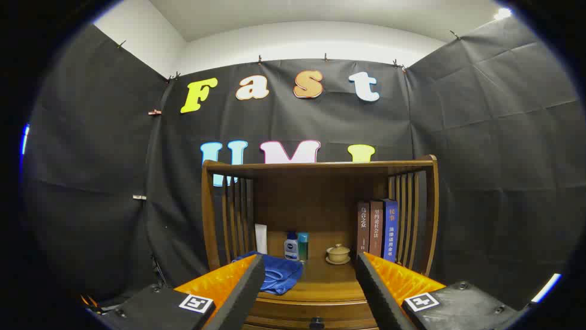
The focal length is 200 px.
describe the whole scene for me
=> A wooden shelf unit with slatted sides stands against black cloth, holding bottles, a small lidded pot, a few books and a blue cloth. Large colorful letters hang on the cloth above it. The gripper's two fingers, with orange parts and black-and-white markers, reach in from the bottom.
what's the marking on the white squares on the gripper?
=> They have black-and-white square marker patterns, like fiducial tags.
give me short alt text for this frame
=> Fisheye gripper view of a wooden shelf with assorted household items in front of a black backdrop.
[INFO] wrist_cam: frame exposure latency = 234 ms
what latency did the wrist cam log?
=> The log shows a frame exposure latency of 234 ms.
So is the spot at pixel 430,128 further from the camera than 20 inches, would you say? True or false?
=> true
